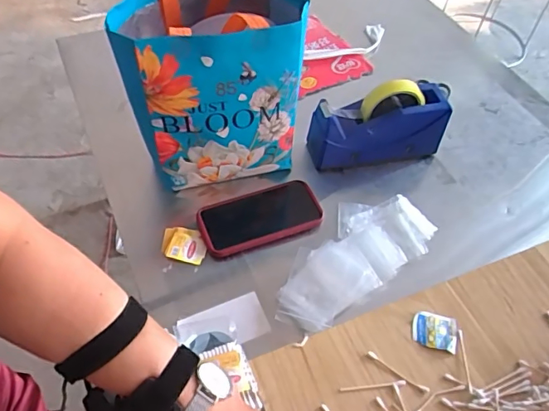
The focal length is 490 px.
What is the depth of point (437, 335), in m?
0.547
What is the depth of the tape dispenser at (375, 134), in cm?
74.7
